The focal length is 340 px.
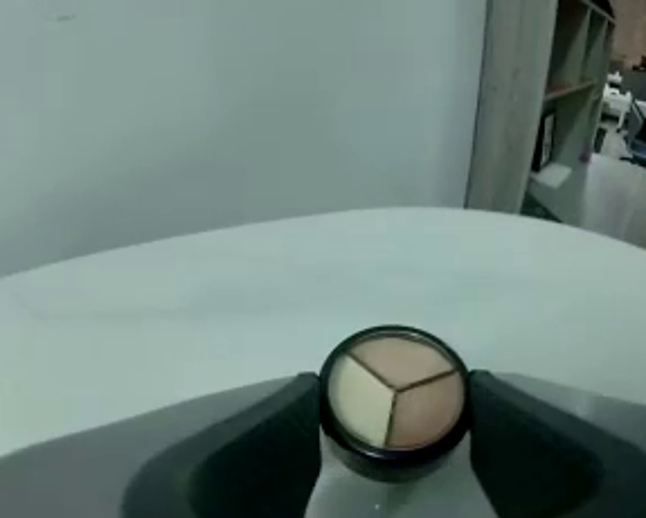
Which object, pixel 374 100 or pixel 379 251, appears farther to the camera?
pixel 374 100

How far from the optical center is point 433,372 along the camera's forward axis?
0.319ft

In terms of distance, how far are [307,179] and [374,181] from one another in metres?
0.130

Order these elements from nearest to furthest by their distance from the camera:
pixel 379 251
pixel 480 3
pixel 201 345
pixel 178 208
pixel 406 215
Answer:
pixel 201 345 → pixel 379 251 → pixel 406 215 → pixel 178 208 → pixel 480 3

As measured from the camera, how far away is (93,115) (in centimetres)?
24.3

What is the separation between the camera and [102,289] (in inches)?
7.49

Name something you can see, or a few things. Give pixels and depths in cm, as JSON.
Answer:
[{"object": "small round compact", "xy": [395, 399], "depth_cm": 9.5}]

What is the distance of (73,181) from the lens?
0.255 meters

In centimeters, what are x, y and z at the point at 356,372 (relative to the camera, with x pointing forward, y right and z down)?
(10.0, 0.9, 3.4)

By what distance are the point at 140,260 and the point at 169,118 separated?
0.146 meters

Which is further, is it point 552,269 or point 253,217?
point 253,217

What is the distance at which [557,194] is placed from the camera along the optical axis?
863 millimetres

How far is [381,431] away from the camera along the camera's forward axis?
92 millimetres

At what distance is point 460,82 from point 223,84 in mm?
446

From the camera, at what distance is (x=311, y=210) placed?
0.443 m

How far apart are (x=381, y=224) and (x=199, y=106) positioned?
208 mm

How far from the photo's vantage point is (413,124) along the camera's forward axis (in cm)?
49.9

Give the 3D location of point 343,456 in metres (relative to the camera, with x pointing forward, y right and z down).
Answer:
(0.096, 0.004, 0.059)
